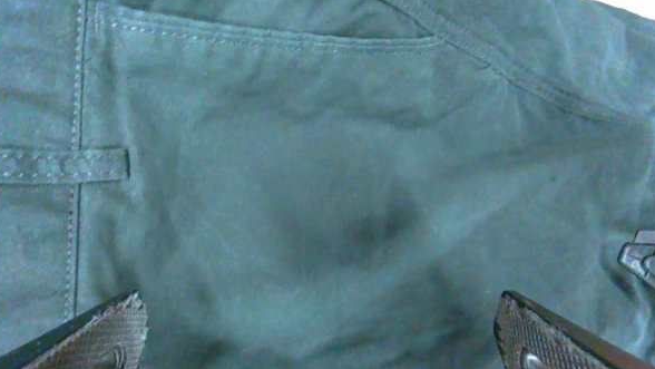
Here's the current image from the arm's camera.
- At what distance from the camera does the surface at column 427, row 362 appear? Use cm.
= 22.0
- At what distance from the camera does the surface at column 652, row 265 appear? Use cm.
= 23.7
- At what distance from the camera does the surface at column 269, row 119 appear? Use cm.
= 18.4
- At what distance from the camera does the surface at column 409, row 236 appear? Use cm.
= 21.2
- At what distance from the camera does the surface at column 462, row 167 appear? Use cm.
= 22.8
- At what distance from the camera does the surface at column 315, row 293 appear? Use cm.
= 18.9
